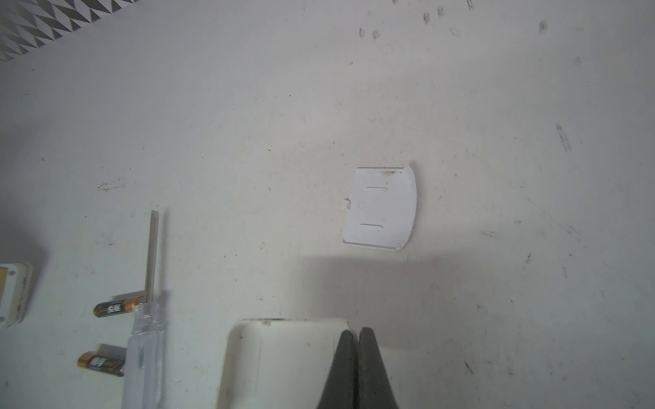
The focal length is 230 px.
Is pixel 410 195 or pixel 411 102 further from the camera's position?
pixel 411 102

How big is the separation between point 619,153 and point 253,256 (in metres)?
0.209

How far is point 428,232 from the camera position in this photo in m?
0.126

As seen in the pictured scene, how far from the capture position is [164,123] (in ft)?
0.765

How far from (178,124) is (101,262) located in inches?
5.27

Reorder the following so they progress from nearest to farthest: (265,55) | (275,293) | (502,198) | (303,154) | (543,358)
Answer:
(543,358) < (502,198) < (275,293) < (303,154) < (265,55)

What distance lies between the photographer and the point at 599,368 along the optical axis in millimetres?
92

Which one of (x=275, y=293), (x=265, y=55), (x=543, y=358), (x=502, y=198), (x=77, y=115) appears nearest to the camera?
(x=543, y=358)

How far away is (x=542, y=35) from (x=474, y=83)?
0.049 meters

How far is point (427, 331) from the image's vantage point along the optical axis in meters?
0.113

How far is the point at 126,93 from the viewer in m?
0.276

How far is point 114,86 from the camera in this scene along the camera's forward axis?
0.290m

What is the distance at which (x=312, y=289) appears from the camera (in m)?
0.136

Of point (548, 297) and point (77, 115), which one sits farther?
point (77, 115)

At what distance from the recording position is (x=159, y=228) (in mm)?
190

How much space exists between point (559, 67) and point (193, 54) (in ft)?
1.100

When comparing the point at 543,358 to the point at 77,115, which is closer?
the point at 543,358

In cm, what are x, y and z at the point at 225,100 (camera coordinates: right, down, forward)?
(-11.7, -10.2, 21.5)

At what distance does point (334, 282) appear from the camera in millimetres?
133

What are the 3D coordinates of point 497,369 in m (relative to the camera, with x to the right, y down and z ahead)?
(0.065, 0.064, 0.102)

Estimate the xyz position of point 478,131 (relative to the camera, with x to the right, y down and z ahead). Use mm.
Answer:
(76, -47, 136)

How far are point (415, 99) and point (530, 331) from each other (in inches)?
5.44
